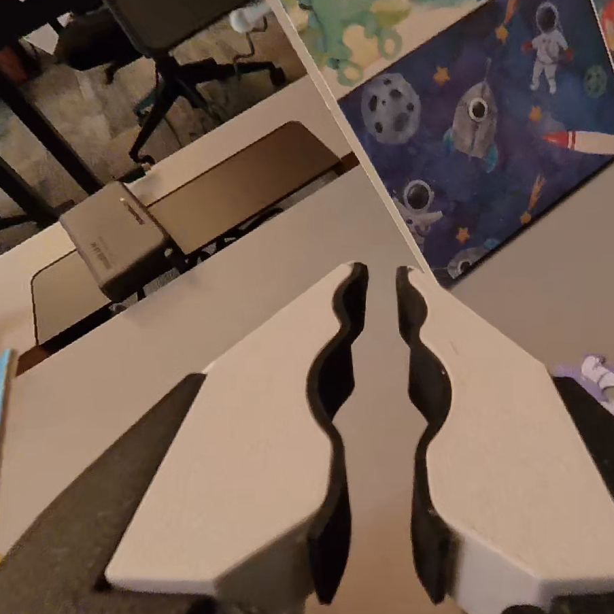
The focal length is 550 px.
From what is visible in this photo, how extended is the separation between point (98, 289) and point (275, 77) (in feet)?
6.731

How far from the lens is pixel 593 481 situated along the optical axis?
0.071 metres

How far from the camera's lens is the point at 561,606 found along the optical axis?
57 mm

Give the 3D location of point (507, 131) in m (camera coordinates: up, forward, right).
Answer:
(0.093, 0.279, 0.107)

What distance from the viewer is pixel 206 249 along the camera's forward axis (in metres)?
0.444

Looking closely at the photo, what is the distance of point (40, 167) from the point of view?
2684 millimetres

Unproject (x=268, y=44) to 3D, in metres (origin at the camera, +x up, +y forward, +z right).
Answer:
(1.207, 2.626, -0.151)

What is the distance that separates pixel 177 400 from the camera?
0.308ft

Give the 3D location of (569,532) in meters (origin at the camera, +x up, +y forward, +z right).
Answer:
(-0.029, 0.064, 0.034)

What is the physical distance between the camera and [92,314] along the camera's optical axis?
42.2 cm

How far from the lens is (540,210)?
0.294m

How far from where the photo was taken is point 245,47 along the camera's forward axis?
2715 mm

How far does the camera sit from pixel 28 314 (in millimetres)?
453

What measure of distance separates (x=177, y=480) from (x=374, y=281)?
252 mm
